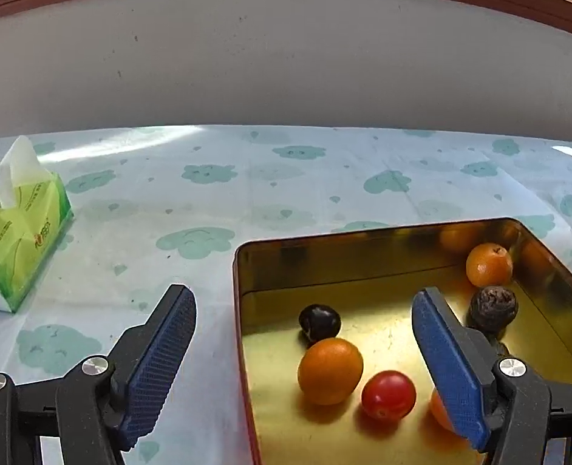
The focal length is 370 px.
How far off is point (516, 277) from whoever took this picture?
28.1cm

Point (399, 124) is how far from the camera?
64.9cm

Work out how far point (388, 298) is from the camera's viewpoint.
27.3cm

